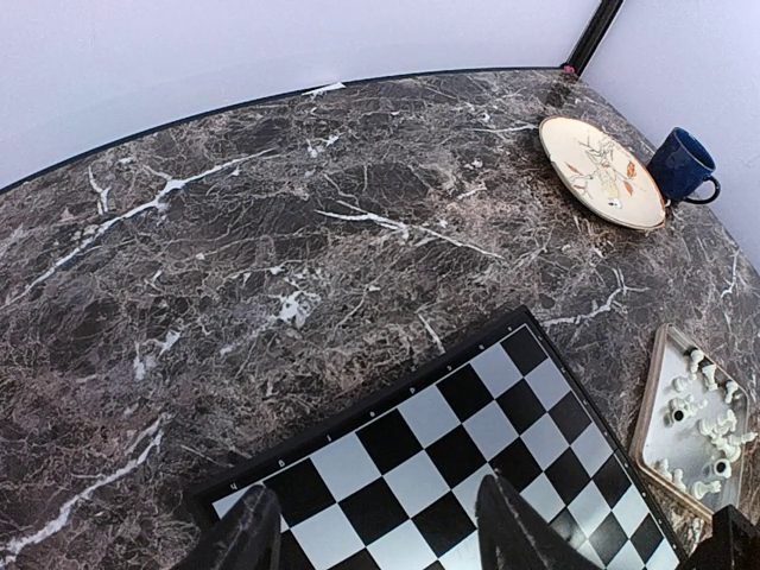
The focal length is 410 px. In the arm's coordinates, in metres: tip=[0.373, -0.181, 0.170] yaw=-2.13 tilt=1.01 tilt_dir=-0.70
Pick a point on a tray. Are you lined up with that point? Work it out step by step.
Tray: at (650, 398)
Where the gripper would land, going straight down: (325, 513)
Gap right in the picture ≈ 0.284 m
Gap up in the picture ≈ 0.070 m
Picture right, in the arm's axes = (cos(yaw), sin(yaw)) = (cos(-2.13), sin(-2.13)) = (-0.531, -0.848)
Picture up, in the arm's axes = (-sin(yaw), cos(yaw)) = (0.848, -0.531)
Move = gap right × picture right + gap up × picture up = 0.284 × (-0.531, -0.848) + 0.070 × (0.848, -0.531) = (-0.091, -0.278) m
New position = tip + move = (0.373, -0.181) + (-0.091, -0.278) = (0.282, -0.459) m
Distance to move = √((-0.091)² + (-0.278)²) = 0.293 m
Lined up (within 0.02 m)? 0.293 ≥ 0.02, so no
